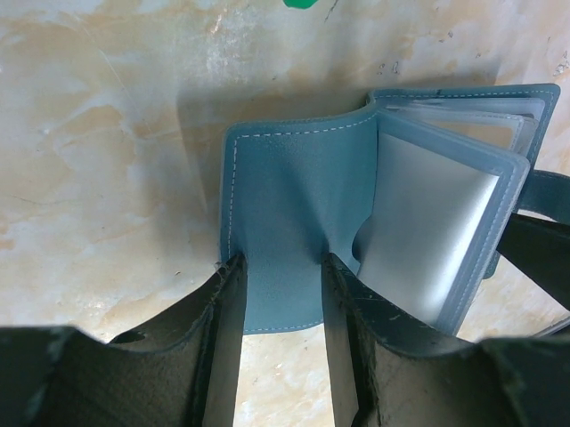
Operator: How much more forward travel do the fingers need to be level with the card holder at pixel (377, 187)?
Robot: 0.022 m
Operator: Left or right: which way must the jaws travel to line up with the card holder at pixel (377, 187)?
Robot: right
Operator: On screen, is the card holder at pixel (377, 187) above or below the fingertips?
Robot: above
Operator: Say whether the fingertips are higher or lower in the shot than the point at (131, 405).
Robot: higher
